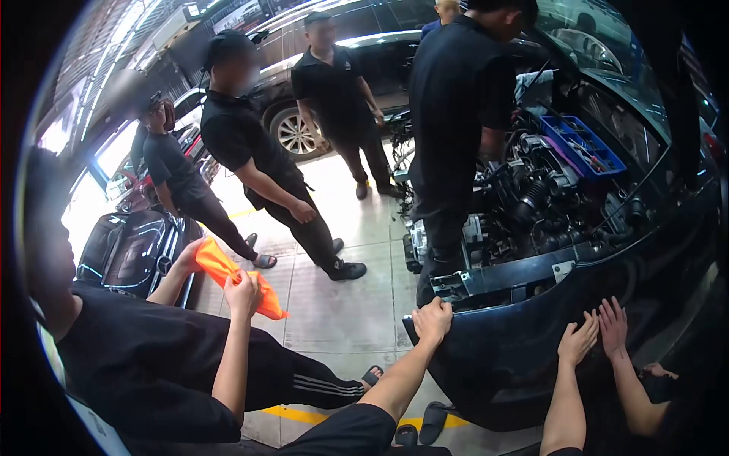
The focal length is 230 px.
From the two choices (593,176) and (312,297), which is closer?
(593,176)

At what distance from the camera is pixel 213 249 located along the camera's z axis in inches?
20.85

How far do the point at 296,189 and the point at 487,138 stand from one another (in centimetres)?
83.7

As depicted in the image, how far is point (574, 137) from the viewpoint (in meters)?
0.804

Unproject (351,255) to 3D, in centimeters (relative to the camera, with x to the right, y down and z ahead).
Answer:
(-20.4, 25.0, 172.0)

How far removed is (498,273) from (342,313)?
113.9cm

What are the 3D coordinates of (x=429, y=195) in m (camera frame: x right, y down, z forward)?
(0.167, -0.086, 0.752)

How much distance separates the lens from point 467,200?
31.03 inches

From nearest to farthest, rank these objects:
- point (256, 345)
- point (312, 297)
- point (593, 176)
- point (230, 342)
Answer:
point (230, 342), point (256, 345), point (593, 176), point (312, 297)

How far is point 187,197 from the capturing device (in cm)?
113.8

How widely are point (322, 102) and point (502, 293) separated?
4.714 feet

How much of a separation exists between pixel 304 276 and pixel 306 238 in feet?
1.919

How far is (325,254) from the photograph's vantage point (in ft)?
4.777

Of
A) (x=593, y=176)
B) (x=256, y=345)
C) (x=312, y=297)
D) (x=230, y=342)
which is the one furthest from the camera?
(x=312, y=297)

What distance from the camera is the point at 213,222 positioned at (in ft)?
4.399

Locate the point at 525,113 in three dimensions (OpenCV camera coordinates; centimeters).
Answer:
(87.3, -64.3, 107.8)

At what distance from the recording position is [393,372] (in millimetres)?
340

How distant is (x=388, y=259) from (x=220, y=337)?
4.347 ft

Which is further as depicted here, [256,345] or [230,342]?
[256,345]

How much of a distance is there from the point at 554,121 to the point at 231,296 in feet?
5.136

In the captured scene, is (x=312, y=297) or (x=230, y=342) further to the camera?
(x=312, y=297)

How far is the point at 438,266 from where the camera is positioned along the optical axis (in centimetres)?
96.2

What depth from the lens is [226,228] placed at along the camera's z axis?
4.768 feet
